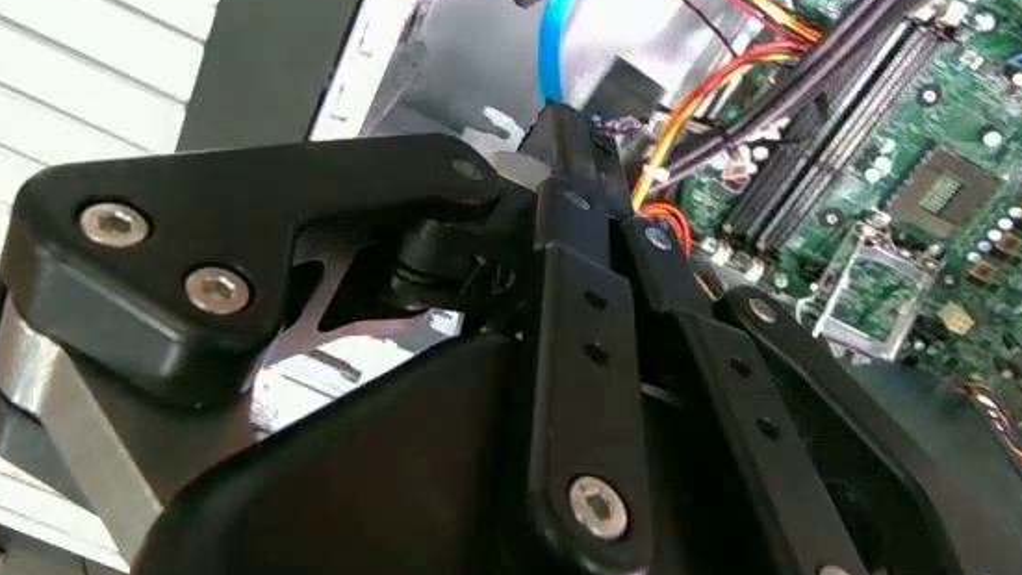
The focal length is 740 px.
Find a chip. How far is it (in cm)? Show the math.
Pixel: (946, 191)
Endpoints: (919, 226), (971, 161)
Size in pixels = √((971 - 919)² + (226 - 161)²) = 83 px
Actual size ≈ 4.0 cm
Distance from the camera = focal length · actual size / size in pixels = 740 · 4.0 / 83 = 35.7 cm
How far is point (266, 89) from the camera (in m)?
0.21
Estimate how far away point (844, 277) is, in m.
0.38
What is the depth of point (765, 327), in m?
0.12
